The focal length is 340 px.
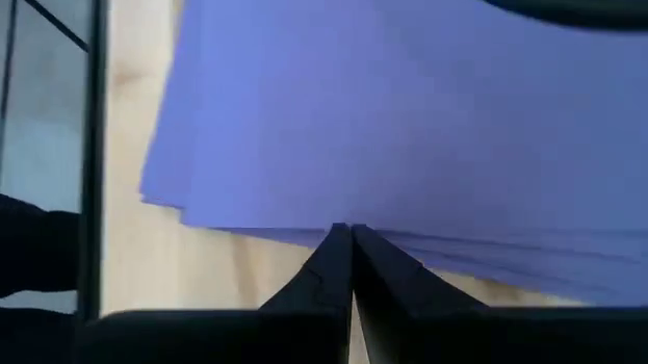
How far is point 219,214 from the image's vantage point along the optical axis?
14.4cm

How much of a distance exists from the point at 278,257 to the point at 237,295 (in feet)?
0.079

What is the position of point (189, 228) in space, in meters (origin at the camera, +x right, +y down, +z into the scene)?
(-0.060, 0.021, 0.151)

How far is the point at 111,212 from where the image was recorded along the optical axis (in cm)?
17.3

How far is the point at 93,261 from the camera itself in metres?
0.174

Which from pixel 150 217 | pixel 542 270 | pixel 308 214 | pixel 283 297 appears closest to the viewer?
pixel 283 297

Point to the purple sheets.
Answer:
[408, 119]

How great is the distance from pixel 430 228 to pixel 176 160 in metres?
0.117

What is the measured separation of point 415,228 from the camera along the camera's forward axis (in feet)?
0.375

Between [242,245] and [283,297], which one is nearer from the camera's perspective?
[283,297]

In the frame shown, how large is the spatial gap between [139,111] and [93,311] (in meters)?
0.104

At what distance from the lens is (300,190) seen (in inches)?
5.23

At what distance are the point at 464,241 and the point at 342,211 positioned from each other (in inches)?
1.67

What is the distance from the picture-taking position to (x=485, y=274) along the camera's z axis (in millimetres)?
106

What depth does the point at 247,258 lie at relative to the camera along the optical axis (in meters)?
0.136

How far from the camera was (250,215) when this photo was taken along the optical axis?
138 mm

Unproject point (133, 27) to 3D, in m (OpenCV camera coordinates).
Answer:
(-0.109, -0.088, 0.192)

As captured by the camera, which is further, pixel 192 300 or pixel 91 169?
pixel 91 169
